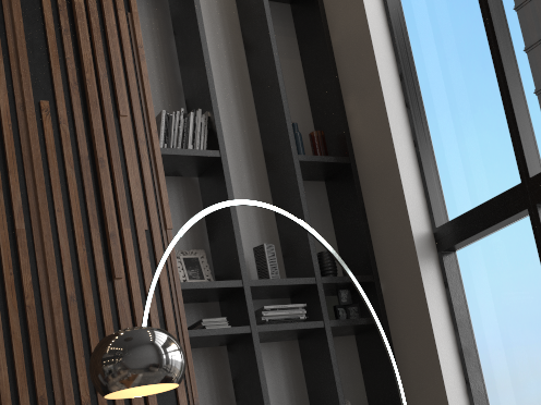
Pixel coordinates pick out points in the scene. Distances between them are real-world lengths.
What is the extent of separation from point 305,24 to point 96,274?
8.79 ft

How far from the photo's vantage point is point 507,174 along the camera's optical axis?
5.51 meters

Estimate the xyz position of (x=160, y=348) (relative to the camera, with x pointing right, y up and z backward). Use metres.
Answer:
(-0.36, -0.48, -3.17)

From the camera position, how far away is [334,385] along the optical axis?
5.70m

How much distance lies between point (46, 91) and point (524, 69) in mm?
2626

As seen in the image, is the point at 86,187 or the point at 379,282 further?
the point at 379,282

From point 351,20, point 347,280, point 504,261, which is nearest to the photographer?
point 504,261

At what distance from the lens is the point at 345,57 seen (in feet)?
21.3

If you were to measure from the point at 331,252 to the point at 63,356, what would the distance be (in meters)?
1.42

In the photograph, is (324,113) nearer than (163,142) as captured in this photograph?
No

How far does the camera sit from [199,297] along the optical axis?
5706mm

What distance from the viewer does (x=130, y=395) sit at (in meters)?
3.36

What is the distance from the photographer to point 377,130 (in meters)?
6.17

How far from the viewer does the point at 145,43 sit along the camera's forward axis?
633 centimetres

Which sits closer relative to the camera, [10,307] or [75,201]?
[10,307]

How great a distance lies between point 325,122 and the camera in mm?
6627

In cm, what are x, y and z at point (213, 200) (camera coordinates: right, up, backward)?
(-35, 0, -597)

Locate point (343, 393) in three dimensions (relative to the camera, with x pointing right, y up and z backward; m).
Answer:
(0.44, -1.16, -5.69)

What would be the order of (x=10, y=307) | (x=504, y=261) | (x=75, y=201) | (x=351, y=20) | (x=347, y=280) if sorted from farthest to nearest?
(x=351, y=20) → (x=347, y=280) → (x=504, y=261) → (x=75, y=201) → (x=10, y=307)

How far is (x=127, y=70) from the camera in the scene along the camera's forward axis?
5.59 m

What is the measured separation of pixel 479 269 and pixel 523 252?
1.27ft

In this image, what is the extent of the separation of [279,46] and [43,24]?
191 cm

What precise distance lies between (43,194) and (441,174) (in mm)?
2436
